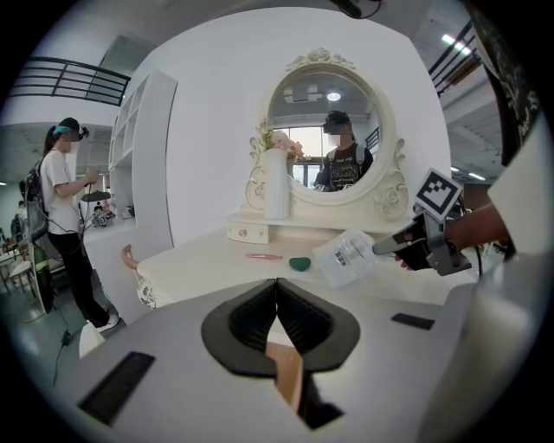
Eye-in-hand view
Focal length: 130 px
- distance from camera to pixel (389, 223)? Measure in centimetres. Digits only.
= 39
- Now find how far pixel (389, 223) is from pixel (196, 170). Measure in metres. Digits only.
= 0.96
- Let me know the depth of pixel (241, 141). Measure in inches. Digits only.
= 21
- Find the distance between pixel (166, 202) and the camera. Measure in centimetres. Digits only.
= 80
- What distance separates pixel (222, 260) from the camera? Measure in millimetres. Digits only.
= 341
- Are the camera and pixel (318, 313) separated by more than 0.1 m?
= no
